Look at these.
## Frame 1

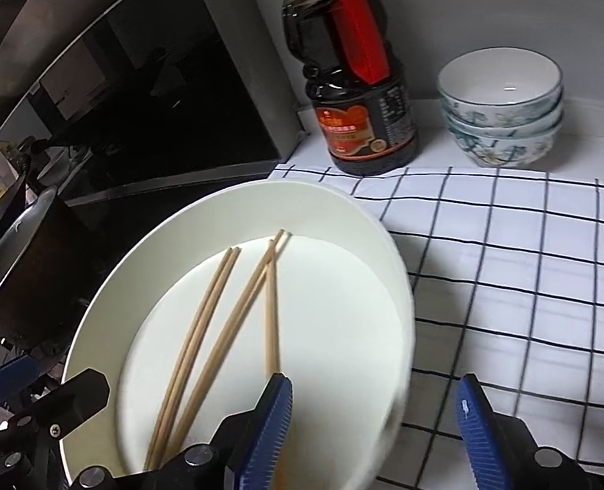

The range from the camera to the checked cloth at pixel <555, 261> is 24.1 centimeters.
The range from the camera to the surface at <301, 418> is 21.9 centimeters.
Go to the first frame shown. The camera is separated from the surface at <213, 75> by 39.9 centimeters.
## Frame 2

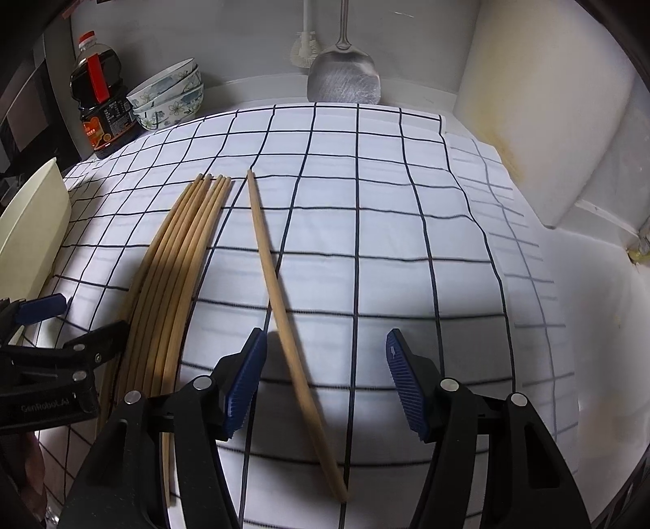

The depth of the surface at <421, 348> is 12.0 centimeters.
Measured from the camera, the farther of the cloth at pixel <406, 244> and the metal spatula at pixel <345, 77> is the metal spatula.
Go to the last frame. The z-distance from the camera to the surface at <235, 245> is 15.5 centimeters.
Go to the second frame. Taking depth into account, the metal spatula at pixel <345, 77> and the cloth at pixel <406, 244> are 22.9 centimeters apart.
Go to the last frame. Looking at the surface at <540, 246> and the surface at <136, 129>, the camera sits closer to the surface at <540, 246>.
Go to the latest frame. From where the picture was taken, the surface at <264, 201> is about 17.8 centimeters away.
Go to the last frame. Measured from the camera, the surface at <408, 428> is 9.8 centimeters away.
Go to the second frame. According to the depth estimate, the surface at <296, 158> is 20.9 centimeters from the camera.
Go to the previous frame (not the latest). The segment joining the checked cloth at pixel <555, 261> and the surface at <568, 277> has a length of 1.8 centimeters.
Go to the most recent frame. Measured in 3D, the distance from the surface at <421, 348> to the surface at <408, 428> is 4.2 centimeters.
